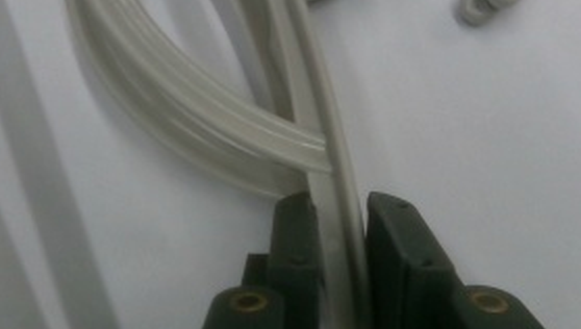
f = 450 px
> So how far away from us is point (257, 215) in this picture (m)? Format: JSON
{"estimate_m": 0.106}
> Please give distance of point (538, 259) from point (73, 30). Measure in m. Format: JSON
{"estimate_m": 0.142}
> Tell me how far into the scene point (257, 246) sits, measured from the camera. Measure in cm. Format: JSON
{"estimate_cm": 11.0}
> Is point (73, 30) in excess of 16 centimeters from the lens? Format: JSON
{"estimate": false}
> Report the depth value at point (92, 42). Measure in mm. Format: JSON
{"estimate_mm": 104}
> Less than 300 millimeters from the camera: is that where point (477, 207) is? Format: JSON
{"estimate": true}
